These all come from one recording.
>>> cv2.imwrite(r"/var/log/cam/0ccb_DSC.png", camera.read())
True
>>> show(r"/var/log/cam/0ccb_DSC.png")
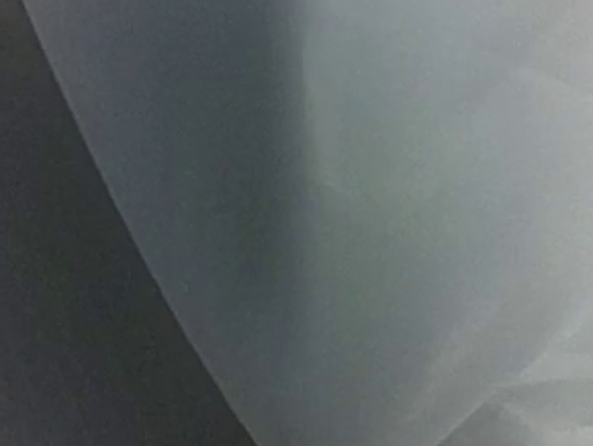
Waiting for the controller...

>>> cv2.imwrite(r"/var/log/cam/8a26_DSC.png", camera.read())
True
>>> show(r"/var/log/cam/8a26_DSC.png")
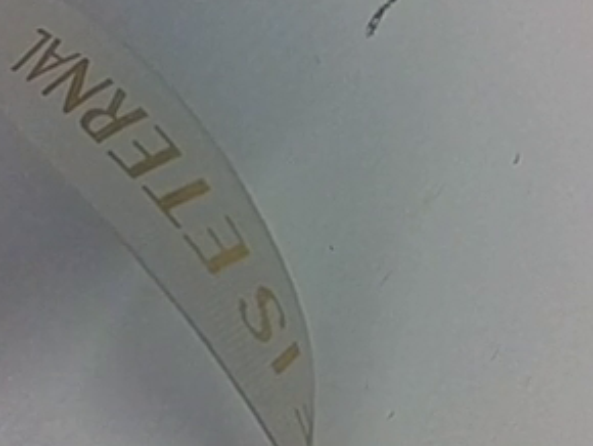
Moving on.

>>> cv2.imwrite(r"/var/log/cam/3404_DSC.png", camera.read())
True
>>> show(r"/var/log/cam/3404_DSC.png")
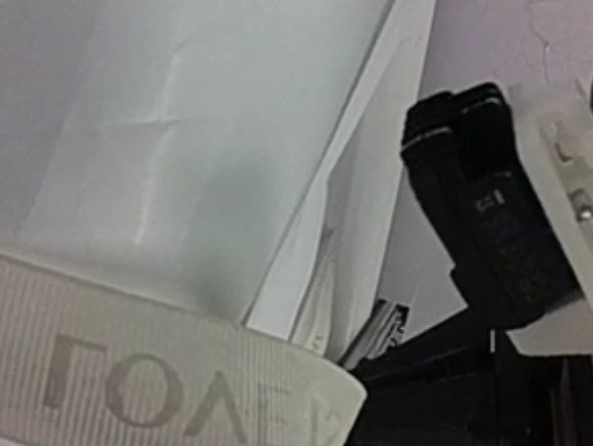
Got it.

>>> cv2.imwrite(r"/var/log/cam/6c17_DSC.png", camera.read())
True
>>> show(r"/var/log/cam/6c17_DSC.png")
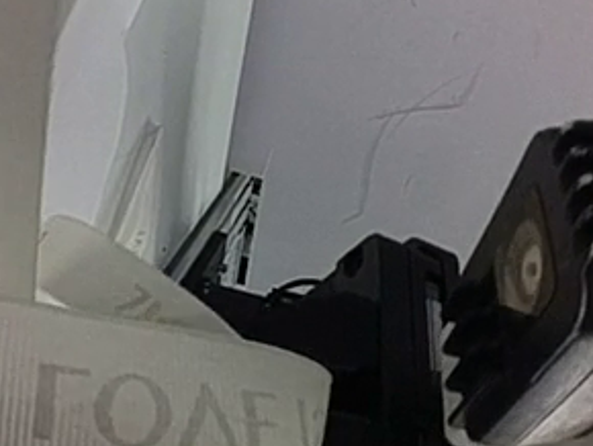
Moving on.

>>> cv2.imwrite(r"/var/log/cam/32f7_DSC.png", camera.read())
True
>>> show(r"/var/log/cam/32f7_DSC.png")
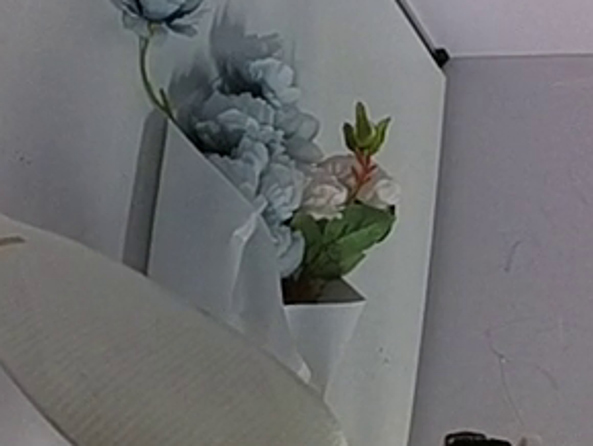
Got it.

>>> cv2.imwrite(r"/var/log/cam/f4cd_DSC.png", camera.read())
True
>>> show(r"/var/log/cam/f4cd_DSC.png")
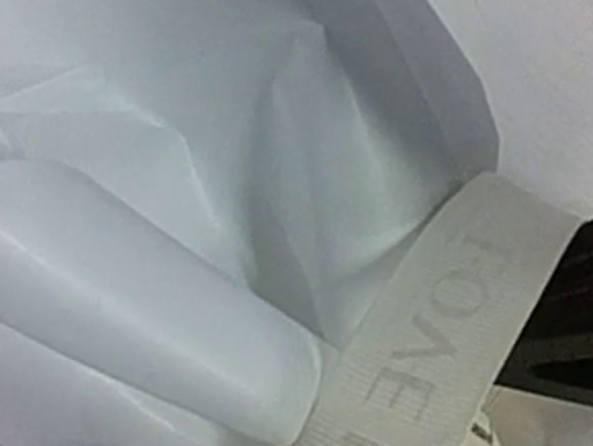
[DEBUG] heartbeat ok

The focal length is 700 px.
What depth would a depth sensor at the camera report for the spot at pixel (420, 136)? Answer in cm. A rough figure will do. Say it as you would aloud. Twelve centimetres.
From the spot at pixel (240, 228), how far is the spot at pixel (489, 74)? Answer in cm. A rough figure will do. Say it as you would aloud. Fourteen centimetres.
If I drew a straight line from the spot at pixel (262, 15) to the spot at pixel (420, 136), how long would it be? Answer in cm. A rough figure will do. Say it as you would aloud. Four centimetres.
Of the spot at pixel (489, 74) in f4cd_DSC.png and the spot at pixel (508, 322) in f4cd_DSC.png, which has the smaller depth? The spot at pixel (508, 322) in f4cd_DSC.png.
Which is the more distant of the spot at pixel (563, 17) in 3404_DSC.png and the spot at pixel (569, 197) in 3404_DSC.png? The spot at pixel (563, 17) in 3404_DSC.png.
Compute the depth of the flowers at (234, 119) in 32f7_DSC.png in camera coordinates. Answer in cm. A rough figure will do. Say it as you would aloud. Forty-one centimetres.
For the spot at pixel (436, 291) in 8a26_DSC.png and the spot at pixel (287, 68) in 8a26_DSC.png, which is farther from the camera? The spot at pixel (436, 291) in 8a26_DSC.png.
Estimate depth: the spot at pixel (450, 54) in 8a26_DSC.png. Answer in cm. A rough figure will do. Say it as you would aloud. Twenty-four centimetres.
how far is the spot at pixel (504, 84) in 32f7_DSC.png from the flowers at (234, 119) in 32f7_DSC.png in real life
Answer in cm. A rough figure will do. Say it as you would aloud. Sixty-nine centimetres.
